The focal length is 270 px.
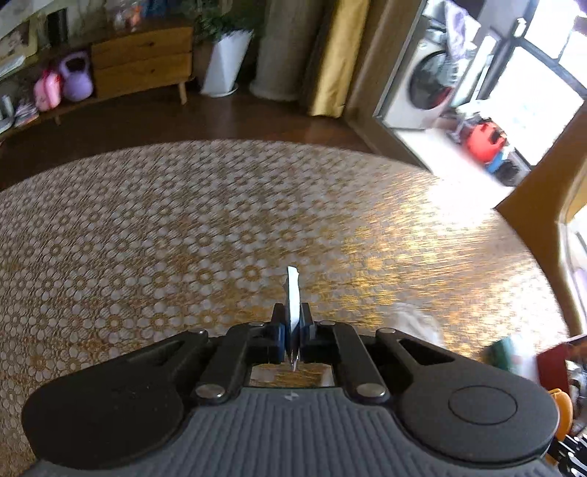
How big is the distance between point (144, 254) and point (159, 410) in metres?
0.267

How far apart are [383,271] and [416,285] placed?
0.171 ft

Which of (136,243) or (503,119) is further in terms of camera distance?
(503,119)

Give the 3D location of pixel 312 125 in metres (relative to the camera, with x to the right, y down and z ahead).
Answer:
(0.117, -0.629, 1.367)

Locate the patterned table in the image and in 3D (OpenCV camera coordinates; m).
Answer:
[183,228], at (-0.126, -0.019, 0.307)

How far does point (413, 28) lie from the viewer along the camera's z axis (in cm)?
91.6

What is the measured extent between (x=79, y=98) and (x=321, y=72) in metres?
1.225

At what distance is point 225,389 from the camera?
0.190 feet

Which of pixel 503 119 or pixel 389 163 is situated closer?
pixel 389 163

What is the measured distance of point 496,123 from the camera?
1757 mm

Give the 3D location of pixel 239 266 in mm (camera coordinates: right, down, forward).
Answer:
(-56, 24, 297)

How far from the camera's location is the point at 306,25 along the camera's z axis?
1.054 meters

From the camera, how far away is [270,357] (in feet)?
0.296

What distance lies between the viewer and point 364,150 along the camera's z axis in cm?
133.3

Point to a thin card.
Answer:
(292,294)

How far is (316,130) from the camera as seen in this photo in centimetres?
134.6

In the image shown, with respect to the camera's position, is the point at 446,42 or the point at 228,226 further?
the point at 446,42

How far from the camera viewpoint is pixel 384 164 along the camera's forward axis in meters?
0.468

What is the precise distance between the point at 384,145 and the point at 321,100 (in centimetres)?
41.4
